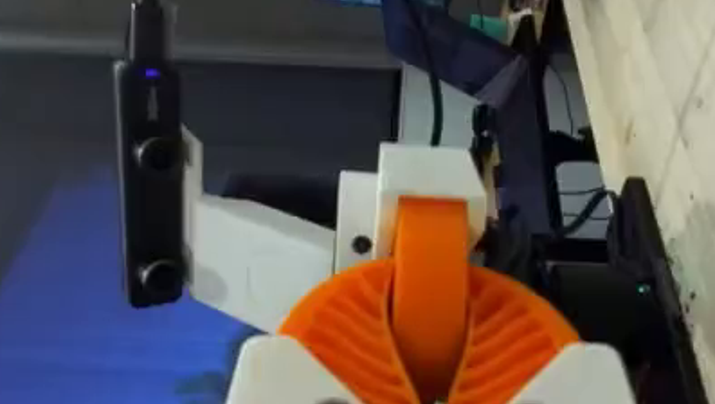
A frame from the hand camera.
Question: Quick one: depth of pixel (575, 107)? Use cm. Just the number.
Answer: 109.3

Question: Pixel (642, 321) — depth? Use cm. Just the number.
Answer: 39.1

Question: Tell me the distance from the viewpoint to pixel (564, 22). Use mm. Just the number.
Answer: 971

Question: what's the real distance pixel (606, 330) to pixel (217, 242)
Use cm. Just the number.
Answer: 24.0

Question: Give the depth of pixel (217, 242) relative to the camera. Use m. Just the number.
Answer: 0.302

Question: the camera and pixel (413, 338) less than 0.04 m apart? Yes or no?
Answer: No

